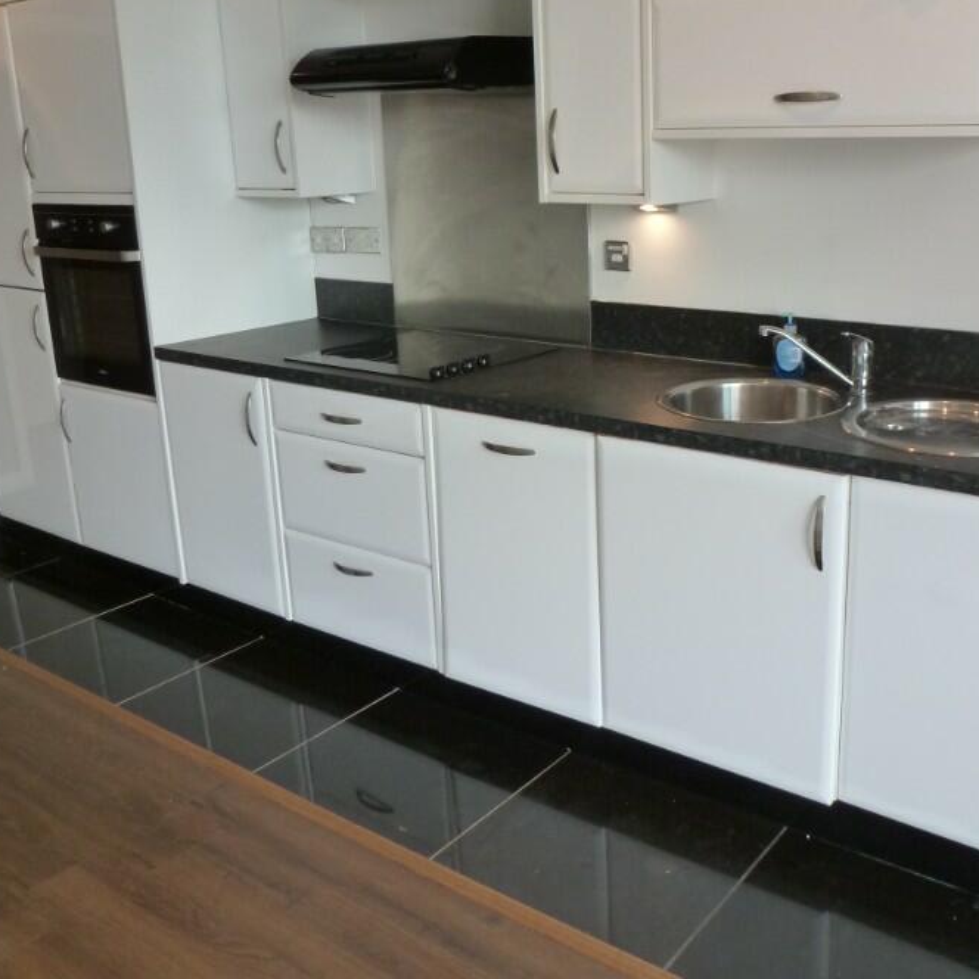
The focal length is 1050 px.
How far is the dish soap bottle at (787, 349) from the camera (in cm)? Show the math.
Endpoints: (787, 316), (789, 378)
Real size ≈ 15.7 cm
Apparent size = √((789 - 787)² + (378 - 316)²) = 62 px
Distance = focal length · real size / apparent size = 1050 · 15.7 / 62 = 265.9 cm
